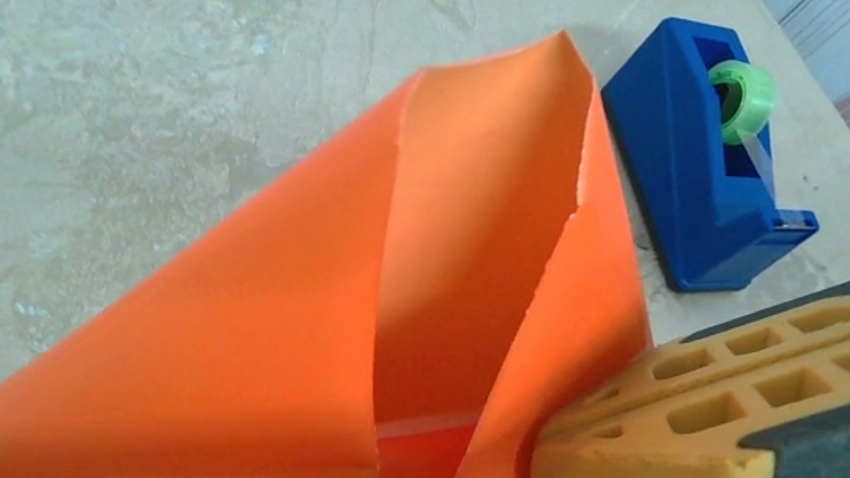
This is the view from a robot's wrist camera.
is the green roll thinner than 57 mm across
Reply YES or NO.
YES
